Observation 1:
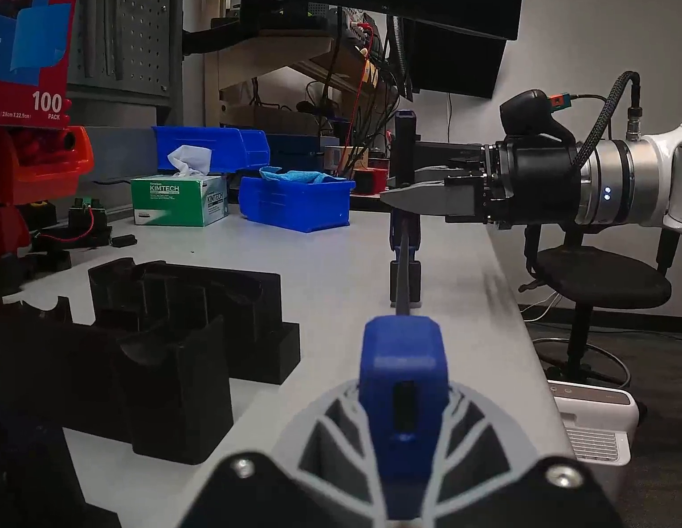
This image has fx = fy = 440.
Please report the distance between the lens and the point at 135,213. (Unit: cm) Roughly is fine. Roughly 73 centimeters.
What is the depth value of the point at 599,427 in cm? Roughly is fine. Roughly 99 centimeters.
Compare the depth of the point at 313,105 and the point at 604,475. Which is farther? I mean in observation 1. The point at 313,105.
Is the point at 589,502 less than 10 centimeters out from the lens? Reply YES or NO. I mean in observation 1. YES.
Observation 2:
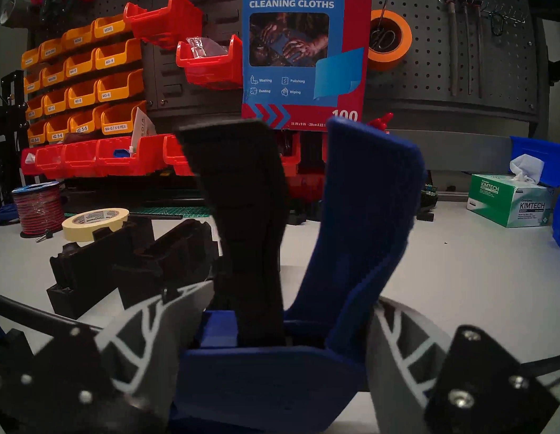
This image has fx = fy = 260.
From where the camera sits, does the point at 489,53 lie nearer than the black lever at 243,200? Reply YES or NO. NO.
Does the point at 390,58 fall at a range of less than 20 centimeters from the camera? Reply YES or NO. NO.
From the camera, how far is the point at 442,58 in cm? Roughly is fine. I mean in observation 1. Roughly 227 centimeters.
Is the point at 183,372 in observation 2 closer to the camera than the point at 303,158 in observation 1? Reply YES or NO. YES.
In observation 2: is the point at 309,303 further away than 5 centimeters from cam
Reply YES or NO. YES.
